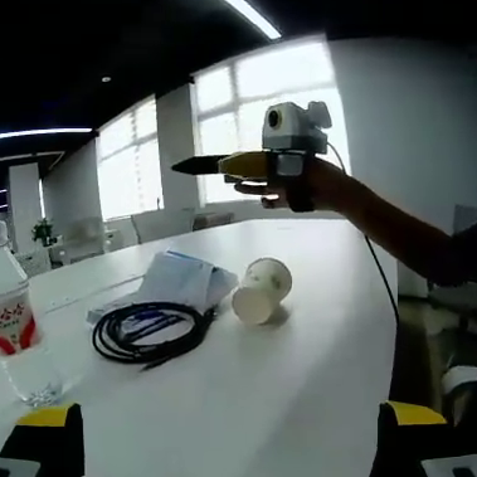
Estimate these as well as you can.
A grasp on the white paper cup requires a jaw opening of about two inches.
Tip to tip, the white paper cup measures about four inches.
